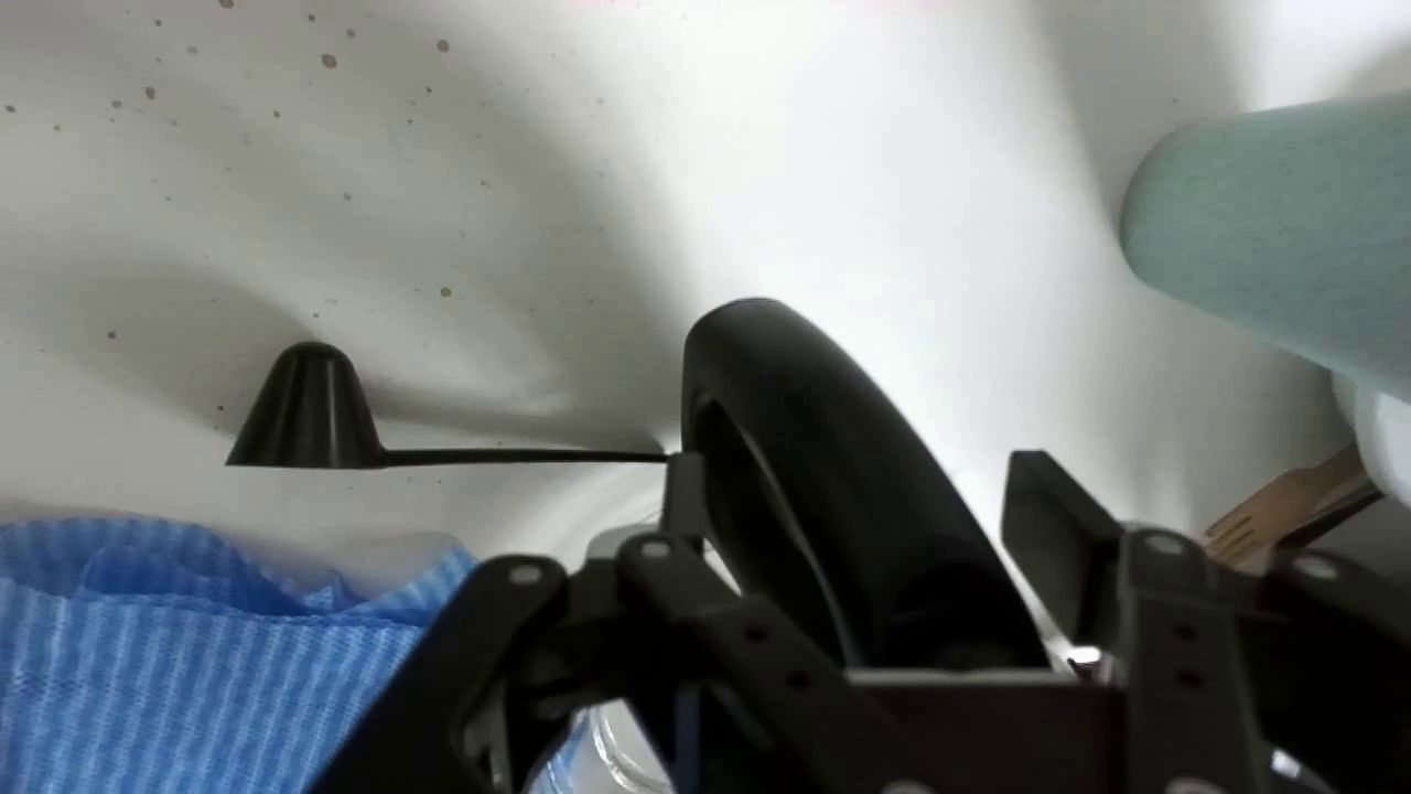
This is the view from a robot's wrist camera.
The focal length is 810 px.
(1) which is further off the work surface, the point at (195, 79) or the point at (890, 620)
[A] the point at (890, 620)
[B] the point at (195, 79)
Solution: [A] the point at (890, 620)
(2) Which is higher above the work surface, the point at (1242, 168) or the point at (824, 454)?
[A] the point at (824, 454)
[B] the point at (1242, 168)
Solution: [A] the point at (824, 454)
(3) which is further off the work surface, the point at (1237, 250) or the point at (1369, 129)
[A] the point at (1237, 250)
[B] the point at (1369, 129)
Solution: [B] the point at (1369, 129)
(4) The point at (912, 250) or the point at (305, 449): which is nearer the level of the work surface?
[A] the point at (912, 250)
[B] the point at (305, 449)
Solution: [A] the point at (912, 250)
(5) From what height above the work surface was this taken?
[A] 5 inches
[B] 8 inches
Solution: [B] 8 inches
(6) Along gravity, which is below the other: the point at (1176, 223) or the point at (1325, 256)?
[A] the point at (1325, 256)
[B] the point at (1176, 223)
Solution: [B] the point at (1176, 223)
